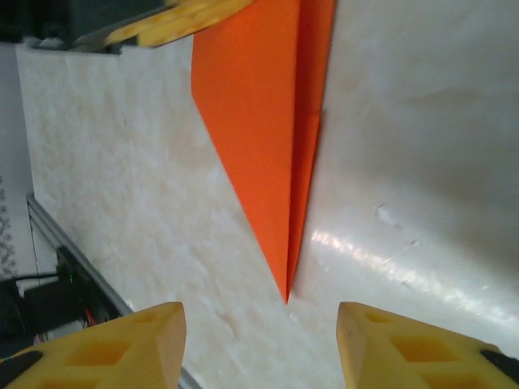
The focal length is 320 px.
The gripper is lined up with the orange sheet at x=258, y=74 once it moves zero centimetres left and six centimetres up.
